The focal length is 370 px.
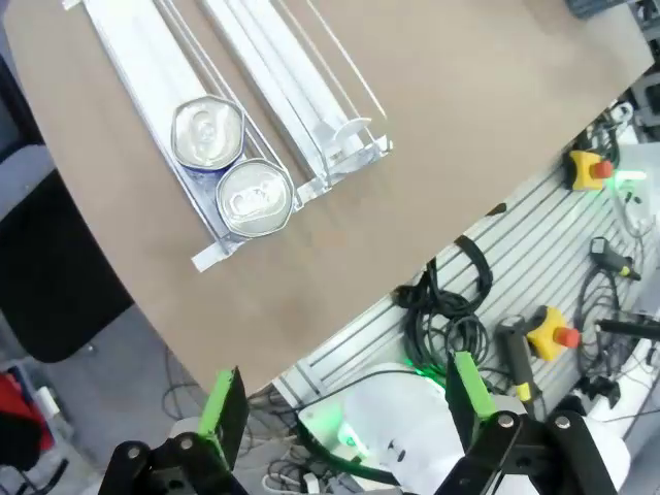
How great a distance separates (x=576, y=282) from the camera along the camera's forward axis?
0.710 metres

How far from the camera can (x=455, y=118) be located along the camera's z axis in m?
0.434

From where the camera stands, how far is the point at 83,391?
1.137 m

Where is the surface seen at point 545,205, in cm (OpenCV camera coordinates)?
(41.8, -12.3, 66.6)

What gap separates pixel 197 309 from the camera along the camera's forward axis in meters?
0.364

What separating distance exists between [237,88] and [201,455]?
36.1 centimetres

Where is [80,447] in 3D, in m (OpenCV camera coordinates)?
(-1.046, 0.735, 1.137)

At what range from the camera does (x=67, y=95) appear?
0.298 meters

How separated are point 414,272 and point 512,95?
30.2 cm

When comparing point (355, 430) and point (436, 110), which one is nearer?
point (436, 110)

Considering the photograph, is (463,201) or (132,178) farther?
(463,201)

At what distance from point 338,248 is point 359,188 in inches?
2.76

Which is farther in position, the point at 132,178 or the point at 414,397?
the point at 414,397

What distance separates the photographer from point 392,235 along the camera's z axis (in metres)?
0.421

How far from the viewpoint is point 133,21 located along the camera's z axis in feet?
1.005

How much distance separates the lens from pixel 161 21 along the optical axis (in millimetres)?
317

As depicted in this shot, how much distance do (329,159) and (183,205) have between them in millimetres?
157

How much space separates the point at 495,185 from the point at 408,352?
28.6 cm

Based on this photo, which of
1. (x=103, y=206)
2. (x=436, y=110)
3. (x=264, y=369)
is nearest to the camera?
(x=103, y=206)

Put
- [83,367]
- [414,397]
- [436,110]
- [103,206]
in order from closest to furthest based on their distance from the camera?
[103,206] < [436,110] < [414,397] < [83,367]

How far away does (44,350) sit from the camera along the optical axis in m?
0.723

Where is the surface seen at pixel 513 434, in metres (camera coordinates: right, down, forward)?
(0.050, 0.048, 0.091)

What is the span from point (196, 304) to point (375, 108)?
29.3 cm
